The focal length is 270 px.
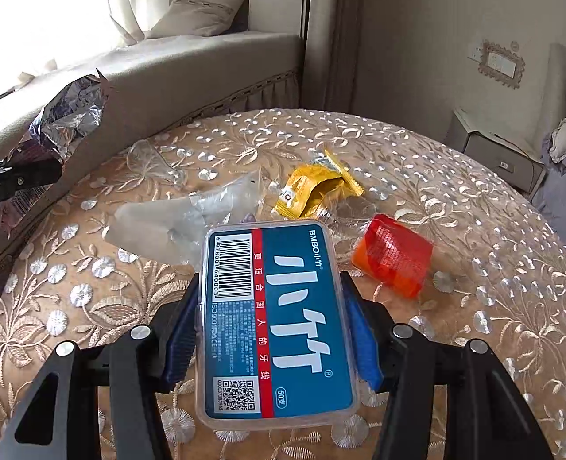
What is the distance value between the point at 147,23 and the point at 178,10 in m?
0.247

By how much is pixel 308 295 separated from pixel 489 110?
159.2 cm

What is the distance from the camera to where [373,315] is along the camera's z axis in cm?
8.8

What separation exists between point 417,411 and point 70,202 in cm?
37.9

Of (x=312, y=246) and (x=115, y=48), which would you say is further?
(x=115, y=48)

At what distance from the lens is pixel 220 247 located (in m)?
0.108

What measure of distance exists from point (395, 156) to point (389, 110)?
1.120m

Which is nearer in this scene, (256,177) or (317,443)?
(317,443)

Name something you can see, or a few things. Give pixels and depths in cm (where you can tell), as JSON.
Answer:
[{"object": "yellow wrapper", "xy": [310, 185], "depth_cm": 25.8}, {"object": "table", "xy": [494, 277], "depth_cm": 22.7}, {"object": "red-orange wrapper", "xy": [394, 255], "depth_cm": 18.9}, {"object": "clear plastic scrap", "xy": [153, 164]}, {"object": "blue label", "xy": [277, 321], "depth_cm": 9.0}]

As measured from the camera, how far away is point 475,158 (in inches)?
36.98

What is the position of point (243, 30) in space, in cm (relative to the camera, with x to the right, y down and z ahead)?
(-16.2, -85.4, 93.5)

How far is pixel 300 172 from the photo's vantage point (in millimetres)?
274

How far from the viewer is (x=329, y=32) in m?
0.760

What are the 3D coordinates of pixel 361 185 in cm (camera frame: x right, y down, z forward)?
(9.7, -5.5, 32.6)

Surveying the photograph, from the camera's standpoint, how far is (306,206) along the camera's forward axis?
0.877 feet

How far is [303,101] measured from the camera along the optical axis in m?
0.978

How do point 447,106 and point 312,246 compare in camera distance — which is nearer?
point 312,246

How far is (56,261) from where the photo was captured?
203mm
